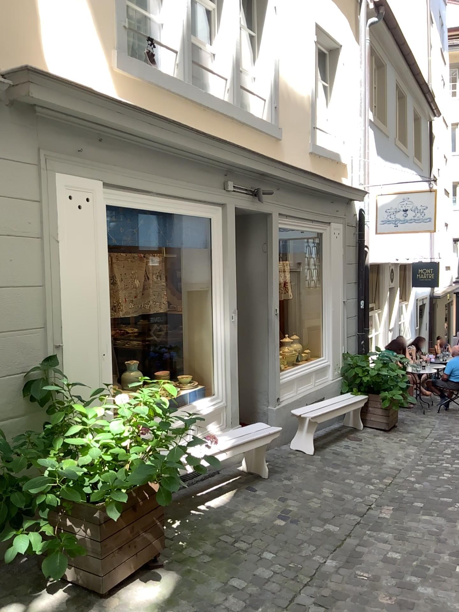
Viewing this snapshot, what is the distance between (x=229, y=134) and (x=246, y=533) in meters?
3.47

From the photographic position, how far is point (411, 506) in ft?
14.0

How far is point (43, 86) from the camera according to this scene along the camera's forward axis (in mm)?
3027

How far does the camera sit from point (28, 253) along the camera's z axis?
317 cm

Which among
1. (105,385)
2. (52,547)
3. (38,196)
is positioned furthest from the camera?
(105,385)

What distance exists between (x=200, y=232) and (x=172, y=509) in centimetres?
247

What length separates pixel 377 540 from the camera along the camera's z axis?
365 cm

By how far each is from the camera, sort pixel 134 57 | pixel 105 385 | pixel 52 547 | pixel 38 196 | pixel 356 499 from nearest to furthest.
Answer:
pixel 52 547 < pixel 38 196 < pixel 105 385 < pixel 134 57 < pixel 356 499

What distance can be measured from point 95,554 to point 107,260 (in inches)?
79.9

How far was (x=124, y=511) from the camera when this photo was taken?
290 centimetres

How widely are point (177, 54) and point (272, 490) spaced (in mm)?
3989

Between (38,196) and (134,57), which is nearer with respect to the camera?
(38,196)

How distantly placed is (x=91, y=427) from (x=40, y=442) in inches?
14.0

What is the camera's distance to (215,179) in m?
4.84

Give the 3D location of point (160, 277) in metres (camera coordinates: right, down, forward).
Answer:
(-0.67, -0.25, 4.83)

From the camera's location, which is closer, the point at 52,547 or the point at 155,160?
the point at 52,547

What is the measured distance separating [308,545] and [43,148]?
3190mm

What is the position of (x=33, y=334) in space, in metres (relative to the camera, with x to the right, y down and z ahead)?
(-1.25, 0.19, 3.23)

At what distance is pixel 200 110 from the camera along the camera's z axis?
4.65 meters

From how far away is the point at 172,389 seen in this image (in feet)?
10.4

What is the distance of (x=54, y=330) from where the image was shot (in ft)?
11.0

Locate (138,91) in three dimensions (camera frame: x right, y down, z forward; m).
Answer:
(-0.71, -1.65, 3.94)

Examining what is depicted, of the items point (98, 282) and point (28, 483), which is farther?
point (98, 282)
